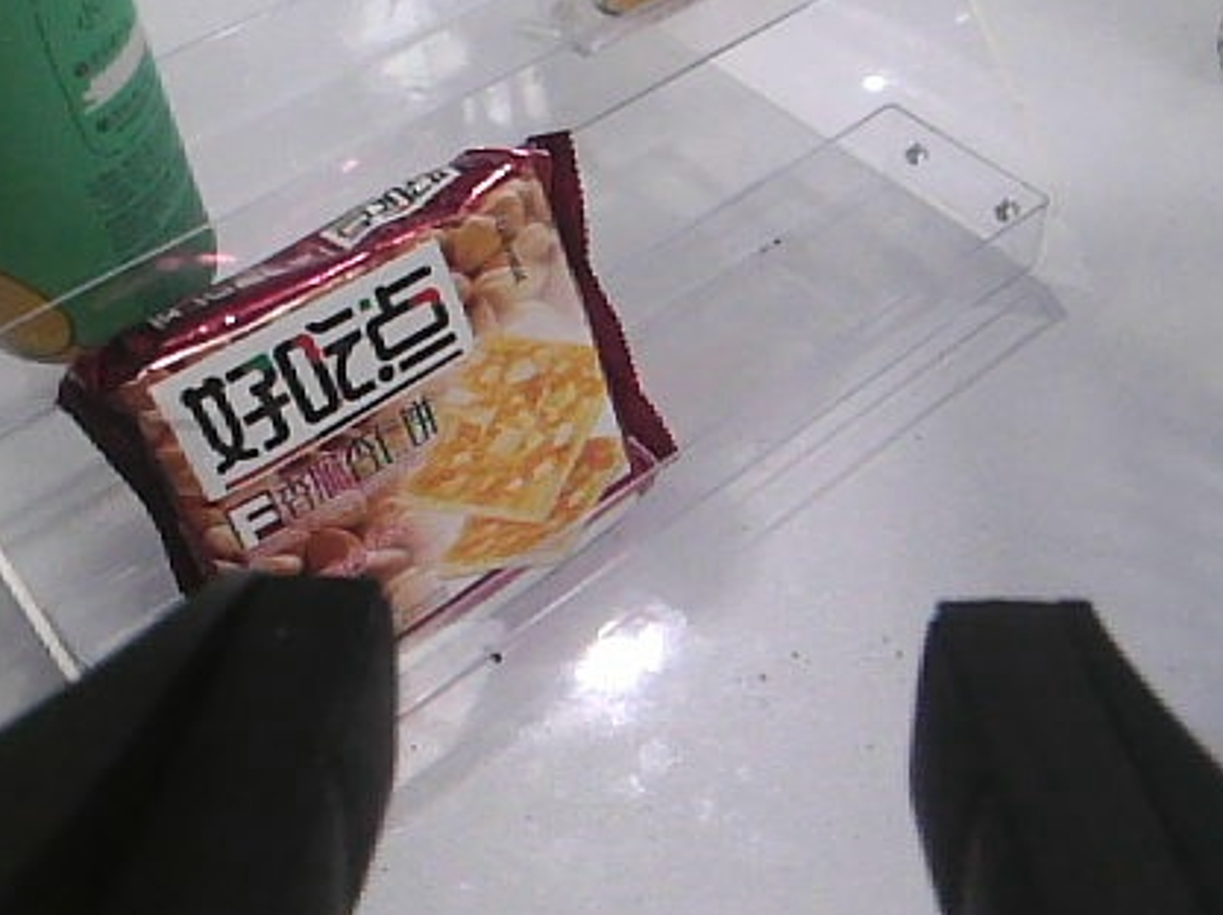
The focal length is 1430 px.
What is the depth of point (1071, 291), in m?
0.524
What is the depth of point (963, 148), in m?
0.573
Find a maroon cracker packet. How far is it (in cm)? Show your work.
Position in the image: (409, 403)
Opposite edges: (159, 530), (611, 305)
Span in pixels = √((611 − 159)² + (530 − 305)²) = 505 px
Actual span ≈ 13.8 cm
Distance = focal length × actual span ÷ span in pixels = 1430 × 13.8 ÷ 505 = 39.1 cm
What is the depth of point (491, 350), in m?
0.390
